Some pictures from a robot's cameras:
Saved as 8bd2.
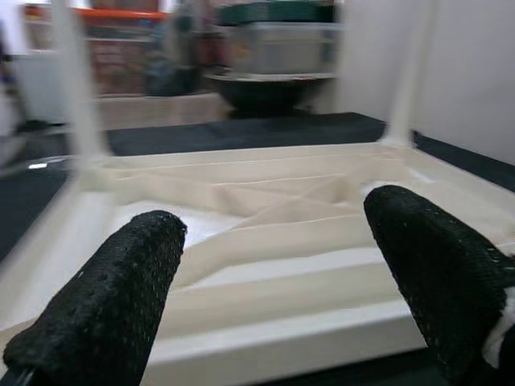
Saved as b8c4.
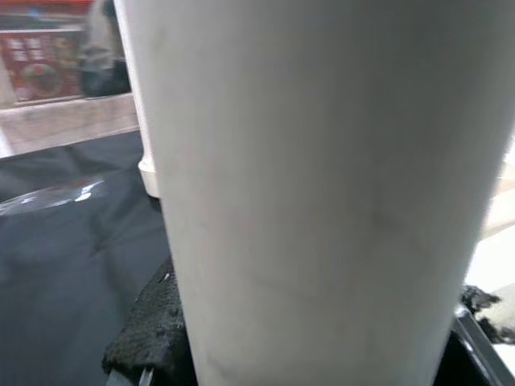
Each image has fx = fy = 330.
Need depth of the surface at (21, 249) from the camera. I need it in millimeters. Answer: 288 mm
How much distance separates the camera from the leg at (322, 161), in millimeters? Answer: 47 mm
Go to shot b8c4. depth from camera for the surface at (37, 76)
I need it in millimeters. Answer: 921 mm
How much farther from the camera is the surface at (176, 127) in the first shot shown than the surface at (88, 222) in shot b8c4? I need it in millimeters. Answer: 472 mm
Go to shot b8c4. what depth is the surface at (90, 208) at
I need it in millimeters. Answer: 350 mm
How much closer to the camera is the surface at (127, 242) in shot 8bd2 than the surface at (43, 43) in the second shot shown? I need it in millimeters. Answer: 828 mm
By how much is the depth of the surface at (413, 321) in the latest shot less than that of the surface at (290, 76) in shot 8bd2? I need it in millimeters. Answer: 871 mm
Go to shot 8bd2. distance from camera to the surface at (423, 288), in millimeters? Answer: 76 mm
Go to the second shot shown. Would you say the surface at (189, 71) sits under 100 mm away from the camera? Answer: yes
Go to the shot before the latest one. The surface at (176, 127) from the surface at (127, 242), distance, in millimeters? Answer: 759 mm
